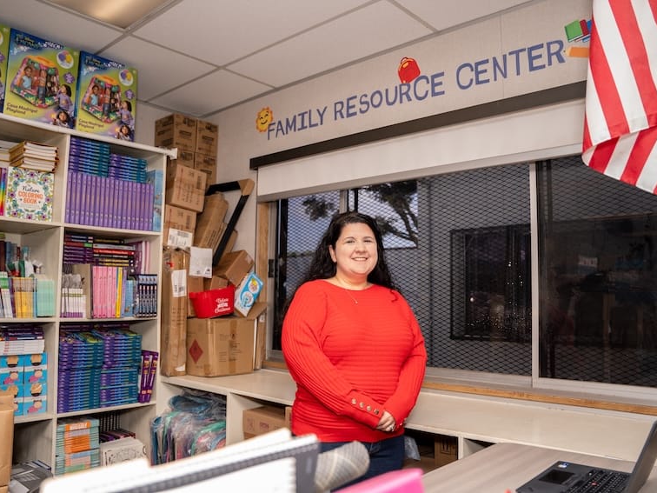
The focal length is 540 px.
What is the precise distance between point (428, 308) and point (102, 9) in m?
2.27

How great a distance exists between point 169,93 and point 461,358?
102 inches

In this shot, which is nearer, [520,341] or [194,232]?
[520,341]

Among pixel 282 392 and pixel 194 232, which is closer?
pixel 282 392

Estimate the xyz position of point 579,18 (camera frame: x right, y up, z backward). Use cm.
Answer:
(110, 100, -238)

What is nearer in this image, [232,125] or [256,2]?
[256,2]

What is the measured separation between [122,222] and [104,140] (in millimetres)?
475

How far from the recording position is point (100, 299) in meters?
3.04

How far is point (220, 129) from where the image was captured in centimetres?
407

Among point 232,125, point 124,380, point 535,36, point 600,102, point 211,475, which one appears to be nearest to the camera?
point 211,475

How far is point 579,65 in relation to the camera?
93.4 inches

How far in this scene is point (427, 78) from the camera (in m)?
2.89

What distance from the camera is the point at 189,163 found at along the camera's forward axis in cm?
389

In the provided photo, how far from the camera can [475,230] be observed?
9.12 ft

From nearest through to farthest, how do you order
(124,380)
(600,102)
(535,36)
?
(600,102), (535,36), (124,380)

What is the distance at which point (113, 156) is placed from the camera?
3.21m

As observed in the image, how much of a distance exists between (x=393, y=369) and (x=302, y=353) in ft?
1.16

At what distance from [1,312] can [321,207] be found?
1.87m

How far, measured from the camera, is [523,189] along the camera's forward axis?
2.61m

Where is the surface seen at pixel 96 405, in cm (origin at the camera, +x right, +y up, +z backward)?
(-129, -88, -301)

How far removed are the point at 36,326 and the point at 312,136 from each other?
1.91 metres

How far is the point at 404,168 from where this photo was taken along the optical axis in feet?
9.55

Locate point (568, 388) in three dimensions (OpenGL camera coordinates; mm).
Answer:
(1076, -634, -2415)
